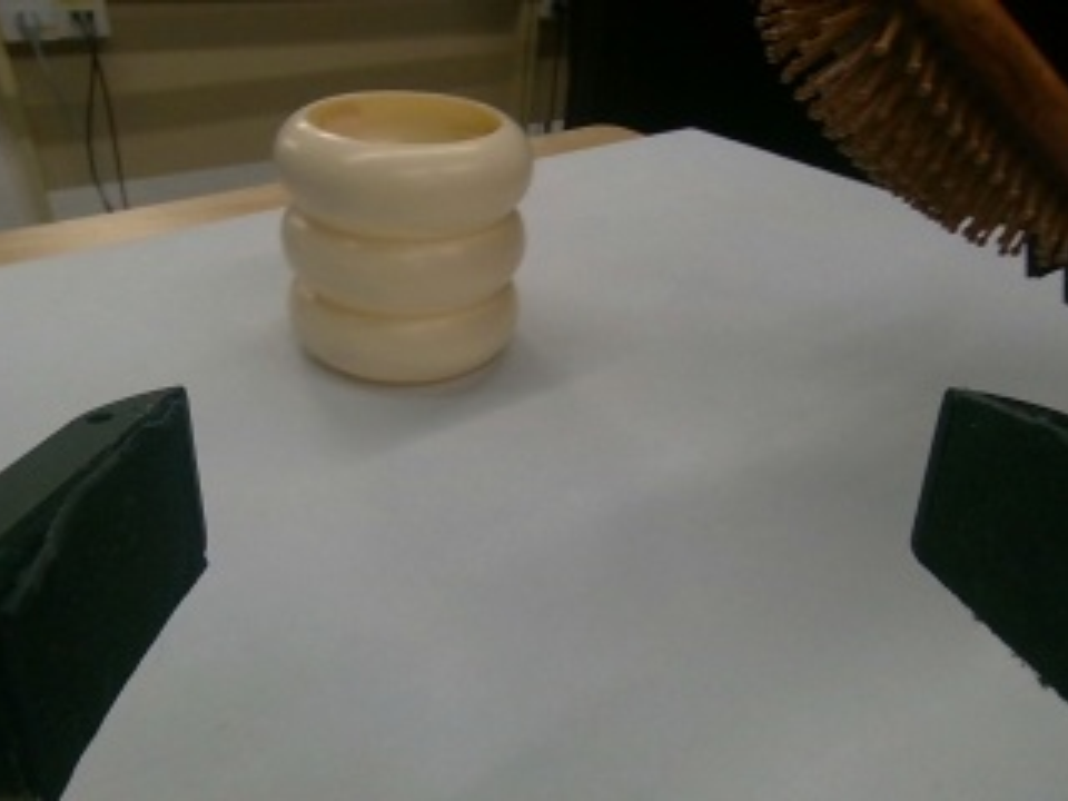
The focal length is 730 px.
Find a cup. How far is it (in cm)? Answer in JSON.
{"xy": [402, 235], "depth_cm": 26.7}
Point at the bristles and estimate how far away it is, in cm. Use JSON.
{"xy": [926, 115], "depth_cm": 19.8}
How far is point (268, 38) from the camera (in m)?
1.455
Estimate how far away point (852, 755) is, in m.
0.187
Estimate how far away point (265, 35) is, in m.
1.449
